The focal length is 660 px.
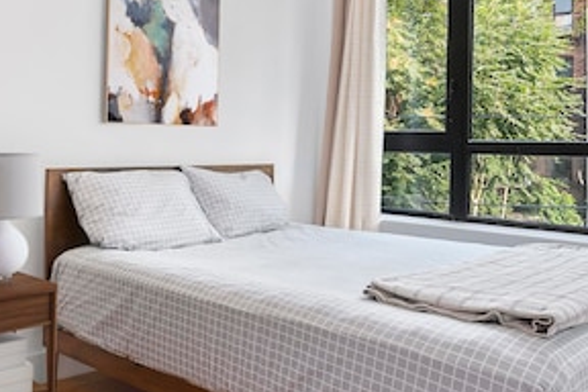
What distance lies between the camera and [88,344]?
261 cm

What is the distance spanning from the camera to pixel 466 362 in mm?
1623

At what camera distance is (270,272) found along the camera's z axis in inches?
95.5

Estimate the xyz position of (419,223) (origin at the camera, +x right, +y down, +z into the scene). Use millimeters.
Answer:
(704, 151, 3899)

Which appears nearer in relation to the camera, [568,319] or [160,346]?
[568,319]

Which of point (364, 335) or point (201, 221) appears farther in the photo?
point (201, 221)

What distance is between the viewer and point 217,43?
3.56 m

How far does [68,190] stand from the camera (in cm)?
290

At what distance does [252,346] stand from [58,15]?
178cm

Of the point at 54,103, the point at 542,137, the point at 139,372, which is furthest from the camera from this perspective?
the point at 542,137

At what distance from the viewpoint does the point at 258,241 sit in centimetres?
311

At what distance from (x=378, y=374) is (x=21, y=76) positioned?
1971 mm

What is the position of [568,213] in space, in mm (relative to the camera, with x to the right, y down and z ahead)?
(1374, 79, 3516)

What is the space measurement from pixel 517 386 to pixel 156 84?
2.31 meters

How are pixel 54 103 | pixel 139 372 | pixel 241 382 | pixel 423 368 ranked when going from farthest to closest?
pixel 54 103 > pixel 139 372 > pixel 241 382 > pixel 423 368

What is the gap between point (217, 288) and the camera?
2.18m

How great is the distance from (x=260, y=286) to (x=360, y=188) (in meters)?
1.93

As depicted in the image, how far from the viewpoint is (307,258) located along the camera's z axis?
275 centimetres

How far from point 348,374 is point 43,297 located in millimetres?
1230

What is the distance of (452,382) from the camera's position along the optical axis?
64.0 inches

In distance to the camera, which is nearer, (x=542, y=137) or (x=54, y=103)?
(x=54, y=103)

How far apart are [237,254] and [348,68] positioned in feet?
5.55

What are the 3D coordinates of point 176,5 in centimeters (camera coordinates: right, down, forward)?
(-62, -99, 333)
